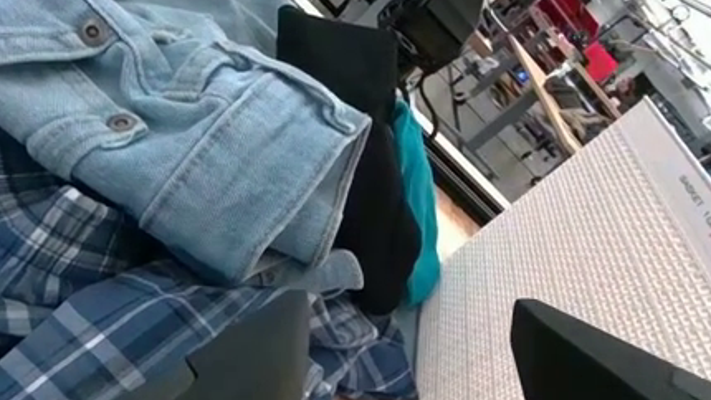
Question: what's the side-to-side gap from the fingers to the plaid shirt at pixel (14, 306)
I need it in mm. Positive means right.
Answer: -110

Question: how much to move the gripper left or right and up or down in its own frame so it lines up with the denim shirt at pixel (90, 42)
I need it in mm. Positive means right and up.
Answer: [-102, 54]

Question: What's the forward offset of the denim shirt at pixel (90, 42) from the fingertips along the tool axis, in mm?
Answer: 96

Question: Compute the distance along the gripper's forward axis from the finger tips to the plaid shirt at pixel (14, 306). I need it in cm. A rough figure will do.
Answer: 4

